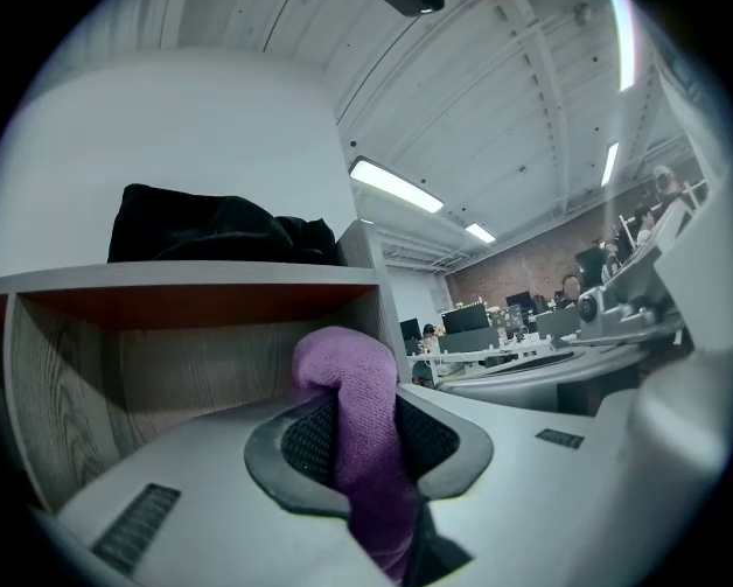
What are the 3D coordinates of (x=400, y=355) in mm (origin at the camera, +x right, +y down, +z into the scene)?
(23, 41, 113)

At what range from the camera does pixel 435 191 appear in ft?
7.23

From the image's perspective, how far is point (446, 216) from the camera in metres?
2.72

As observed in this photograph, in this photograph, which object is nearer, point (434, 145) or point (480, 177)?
point (434, 145)

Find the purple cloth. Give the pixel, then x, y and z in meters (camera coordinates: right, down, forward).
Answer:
(341,369), at (-0.013, 0.040, 0.089)

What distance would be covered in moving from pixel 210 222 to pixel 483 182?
3088 millimetres

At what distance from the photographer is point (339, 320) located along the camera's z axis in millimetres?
175

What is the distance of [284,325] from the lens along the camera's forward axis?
20.0 centimetres

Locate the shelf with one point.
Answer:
[193, 278]

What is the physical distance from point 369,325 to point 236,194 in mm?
276

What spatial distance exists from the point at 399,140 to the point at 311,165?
65.61 inches

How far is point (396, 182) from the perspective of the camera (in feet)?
4.71

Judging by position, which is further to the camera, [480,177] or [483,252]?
[483,252]

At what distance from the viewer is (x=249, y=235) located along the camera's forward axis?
89mm

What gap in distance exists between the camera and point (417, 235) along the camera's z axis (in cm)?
328.6

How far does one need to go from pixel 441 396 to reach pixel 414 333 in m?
2.99

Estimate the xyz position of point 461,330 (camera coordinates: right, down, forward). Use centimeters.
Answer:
(122.3, 48.0, 208.0)

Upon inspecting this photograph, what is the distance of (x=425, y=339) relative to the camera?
267.9 centimetres

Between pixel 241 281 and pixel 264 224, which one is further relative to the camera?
pixel 264 224
